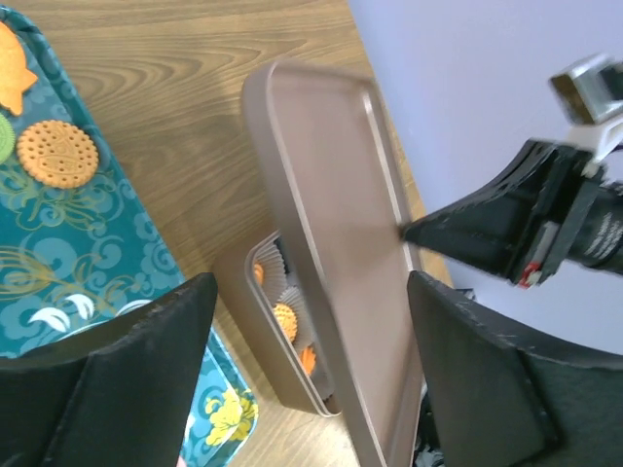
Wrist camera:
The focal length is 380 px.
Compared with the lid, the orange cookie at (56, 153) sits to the left in the photo.
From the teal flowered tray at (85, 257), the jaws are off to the right as seen in the photo.
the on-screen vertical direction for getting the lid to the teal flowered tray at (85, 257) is down
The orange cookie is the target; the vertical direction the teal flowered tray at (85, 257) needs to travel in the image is up.
